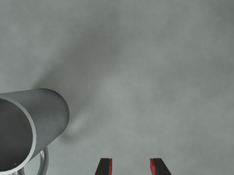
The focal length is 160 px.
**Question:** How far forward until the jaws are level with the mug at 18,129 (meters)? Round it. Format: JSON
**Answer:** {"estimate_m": 0.06}

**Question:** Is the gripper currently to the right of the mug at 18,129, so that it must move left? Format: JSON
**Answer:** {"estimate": true}

